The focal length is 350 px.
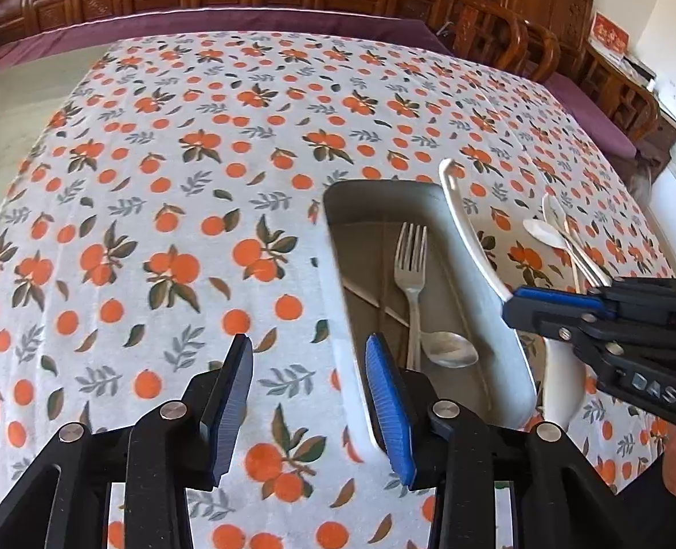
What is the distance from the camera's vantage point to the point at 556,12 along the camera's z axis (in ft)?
3.310

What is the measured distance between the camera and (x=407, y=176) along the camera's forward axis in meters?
0.370

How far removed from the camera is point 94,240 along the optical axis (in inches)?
10.11

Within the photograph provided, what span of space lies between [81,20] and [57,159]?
44.44 inches

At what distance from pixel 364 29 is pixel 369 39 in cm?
8.7

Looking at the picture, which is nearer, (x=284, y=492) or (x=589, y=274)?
(x=284, y=492)

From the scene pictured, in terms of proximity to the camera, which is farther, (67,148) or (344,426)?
(67,148)

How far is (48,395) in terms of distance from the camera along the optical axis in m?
0.183

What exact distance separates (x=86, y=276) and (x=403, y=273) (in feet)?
0.867

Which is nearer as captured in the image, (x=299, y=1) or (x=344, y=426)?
(x=344, y=426)

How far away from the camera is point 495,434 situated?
78 millimetres

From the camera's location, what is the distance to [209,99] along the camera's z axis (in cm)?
39.0

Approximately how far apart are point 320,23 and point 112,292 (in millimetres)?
1015

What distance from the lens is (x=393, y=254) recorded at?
1.008 ft

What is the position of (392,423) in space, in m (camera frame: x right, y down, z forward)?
(0.015, 0.040, 0.089)

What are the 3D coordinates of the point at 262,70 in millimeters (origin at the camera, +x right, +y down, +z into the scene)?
(-108, -300, 450)

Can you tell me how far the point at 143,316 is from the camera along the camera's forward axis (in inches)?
9.24

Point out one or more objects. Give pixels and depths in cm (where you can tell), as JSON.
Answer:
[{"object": "metal fork", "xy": [411, 261], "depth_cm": 28.9}, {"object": "counter", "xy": [173, 187], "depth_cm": 30.4}, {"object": "metal spoon", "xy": [449, 349], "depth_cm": 24.5}, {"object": "steel tray", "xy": [495, 301]}]
